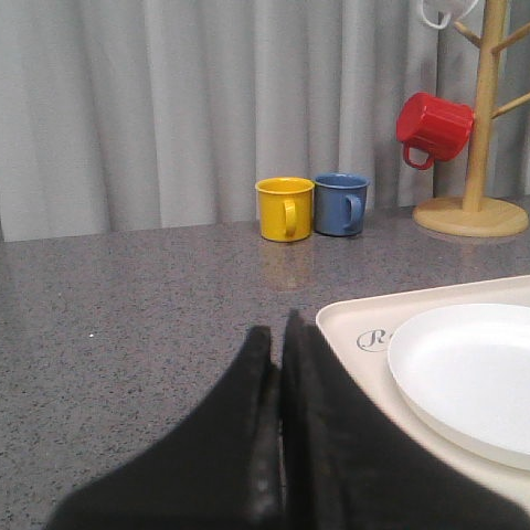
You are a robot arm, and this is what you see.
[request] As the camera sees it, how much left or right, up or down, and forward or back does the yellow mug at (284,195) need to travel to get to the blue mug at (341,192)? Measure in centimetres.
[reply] right by 7.3, up by 0.6, forward by 1.9
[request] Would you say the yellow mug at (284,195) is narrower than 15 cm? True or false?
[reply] True.
